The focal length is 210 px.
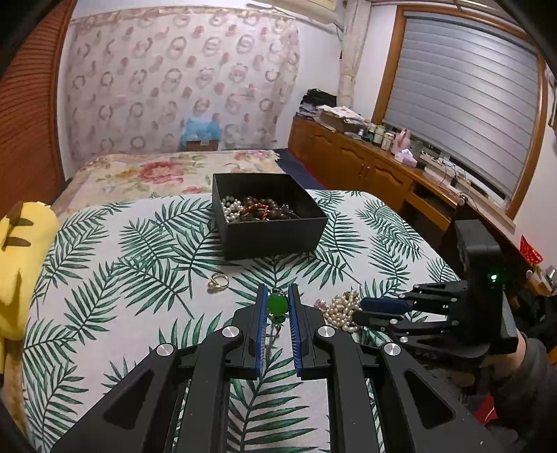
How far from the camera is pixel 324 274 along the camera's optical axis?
264mm

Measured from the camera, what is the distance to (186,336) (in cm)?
16.8

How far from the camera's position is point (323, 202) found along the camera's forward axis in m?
0.41

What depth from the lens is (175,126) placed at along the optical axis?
165.3 cm

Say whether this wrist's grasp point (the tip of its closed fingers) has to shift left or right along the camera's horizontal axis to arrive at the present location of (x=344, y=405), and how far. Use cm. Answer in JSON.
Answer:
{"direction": "right", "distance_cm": 1.8}

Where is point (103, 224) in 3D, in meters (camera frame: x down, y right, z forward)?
(-0.019, -0.266, 0.245)

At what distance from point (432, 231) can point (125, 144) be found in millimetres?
2580

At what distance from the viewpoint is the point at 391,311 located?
20.1cm

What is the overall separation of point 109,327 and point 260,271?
18.2cm

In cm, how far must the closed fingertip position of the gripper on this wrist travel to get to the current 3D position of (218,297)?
10.4

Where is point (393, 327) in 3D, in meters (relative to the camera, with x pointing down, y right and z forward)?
(0.081, 0.104, 0.162)

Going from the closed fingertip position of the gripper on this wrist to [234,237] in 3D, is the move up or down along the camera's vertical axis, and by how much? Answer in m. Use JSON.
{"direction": "up", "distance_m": 0.034}

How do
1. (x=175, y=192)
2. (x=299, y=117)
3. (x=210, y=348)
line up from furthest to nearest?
(x=299, y=117) > (x=175, y=192) > (x=210, y=348)

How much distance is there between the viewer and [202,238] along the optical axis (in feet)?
0.89

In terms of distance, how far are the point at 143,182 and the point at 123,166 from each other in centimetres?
27.8

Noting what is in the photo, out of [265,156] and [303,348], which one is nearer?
[303,348]

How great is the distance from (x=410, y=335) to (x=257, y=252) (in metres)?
0.19

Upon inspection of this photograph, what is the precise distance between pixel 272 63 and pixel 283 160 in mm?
1189

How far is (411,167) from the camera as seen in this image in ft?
4.12

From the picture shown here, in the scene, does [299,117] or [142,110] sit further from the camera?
[299,117]

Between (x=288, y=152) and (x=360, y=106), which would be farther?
(x=360, y=106)

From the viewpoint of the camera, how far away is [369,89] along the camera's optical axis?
1.60 m

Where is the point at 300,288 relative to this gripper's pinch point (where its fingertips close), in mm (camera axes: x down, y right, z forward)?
(24, 26, 110)

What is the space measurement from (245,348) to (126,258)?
0.23 metres

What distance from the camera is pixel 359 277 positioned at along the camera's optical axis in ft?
0.89

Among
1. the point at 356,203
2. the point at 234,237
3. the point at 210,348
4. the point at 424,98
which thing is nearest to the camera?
the point at 210,348

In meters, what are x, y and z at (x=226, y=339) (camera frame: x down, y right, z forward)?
(0.038, -0.020, 0.072)
